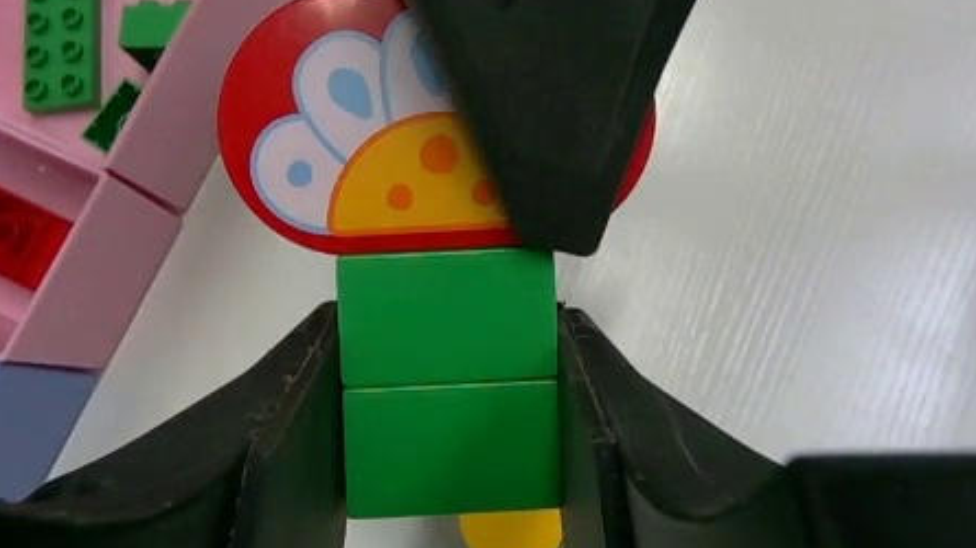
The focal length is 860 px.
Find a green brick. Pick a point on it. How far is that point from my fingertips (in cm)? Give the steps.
Where the fingertips would meet: pixel (456, 325), depth ~ 14.9 cm
Green brick: pixel (446, 316), depth ~ 12.6 cm
Ahead = object depth - fingertip depth = 12.6 - 14.9 = -2.3 cm
Right of the fingertips ~ 0.0 cm
Down from the fingertips ~ -0.4 cm
Distance = sqrt(ahead**2 + right**2 + down**2) = sqrt((-2.3)**2 + 0.0**2 + (-0.4)**2) = 2.3 cm
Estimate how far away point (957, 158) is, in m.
0.363
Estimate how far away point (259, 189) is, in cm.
12.5
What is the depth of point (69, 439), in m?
0.351
